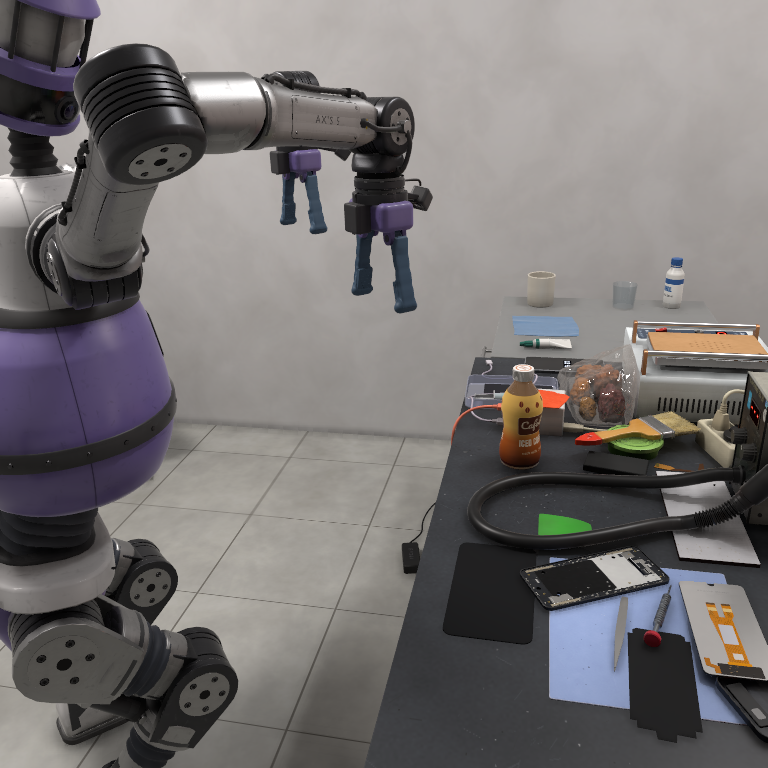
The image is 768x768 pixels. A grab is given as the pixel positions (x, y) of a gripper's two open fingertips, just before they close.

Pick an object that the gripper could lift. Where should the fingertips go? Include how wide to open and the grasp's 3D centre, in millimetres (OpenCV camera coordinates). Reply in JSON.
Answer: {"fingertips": [[635, 636], [668, 650]], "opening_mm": 34, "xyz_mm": [276, 268, 750]}

